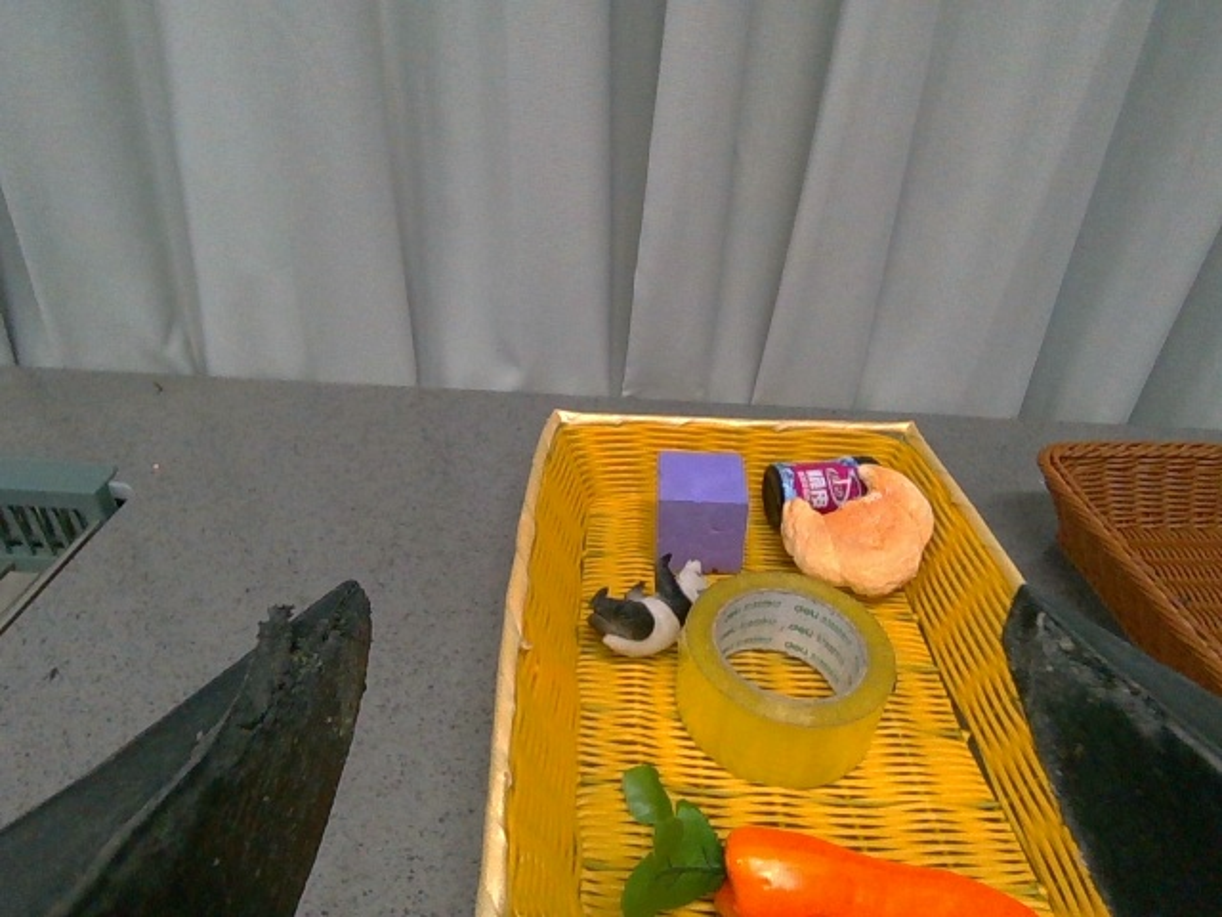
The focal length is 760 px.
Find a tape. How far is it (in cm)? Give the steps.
Position in the image: (770, 736)
Edges: (679, 637), (877, 720)
Apparent size = sqrt((877 - 679)**2 + (720 - 637)**2) = 215 px
Actual size ~ 10.3 cm
Depth = focal length * actual size / apparent size = 760 * 10.3 / 215 = 36.4 cm
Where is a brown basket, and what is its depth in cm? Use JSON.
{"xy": [1138, 505], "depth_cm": 57.3}
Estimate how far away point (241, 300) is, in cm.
69.0
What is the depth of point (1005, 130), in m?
0.593
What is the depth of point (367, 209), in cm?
63.5
